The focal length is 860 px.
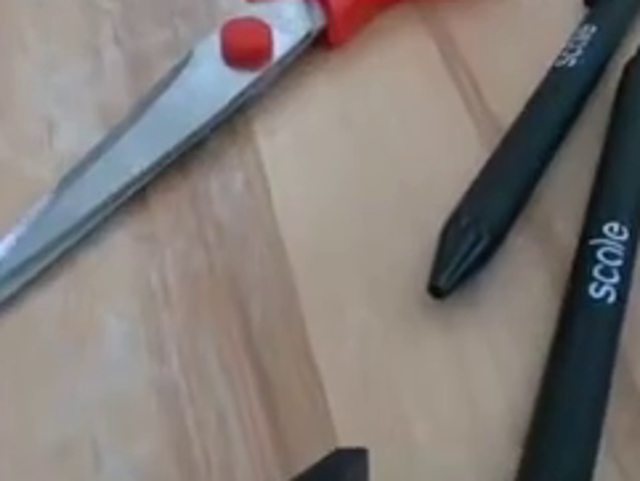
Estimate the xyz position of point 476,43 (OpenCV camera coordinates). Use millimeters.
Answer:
(34, -42, 186)

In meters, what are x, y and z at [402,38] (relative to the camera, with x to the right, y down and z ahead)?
(0.018, -0.042, 0.185)

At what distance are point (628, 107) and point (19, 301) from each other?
112mm

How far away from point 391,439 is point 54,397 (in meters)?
0.045

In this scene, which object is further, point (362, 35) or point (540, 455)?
point (362, 35)

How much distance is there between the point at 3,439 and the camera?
0.375 ft

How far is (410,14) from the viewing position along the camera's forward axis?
0.628 ft

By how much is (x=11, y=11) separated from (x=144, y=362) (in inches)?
3.61

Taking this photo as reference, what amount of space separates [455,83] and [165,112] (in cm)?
5.7

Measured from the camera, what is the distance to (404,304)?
13.3 centimetres

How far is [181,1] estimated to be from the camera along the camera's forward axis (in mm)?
189

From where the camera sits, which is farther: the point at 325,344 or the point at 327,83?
the point at 327,83

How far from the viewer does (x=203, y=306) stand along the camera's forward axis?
0.131 meters

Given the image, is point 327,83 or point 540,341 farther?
point 327,83

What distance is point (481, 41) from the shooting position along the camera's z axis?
0.187m

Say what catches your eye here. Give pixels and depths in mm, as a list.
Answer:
- red-handled scissors (229, 38): 166 mm

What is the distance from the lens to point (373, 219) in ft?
0.479

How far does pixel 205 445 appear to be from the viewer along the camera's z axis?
0.375 feet
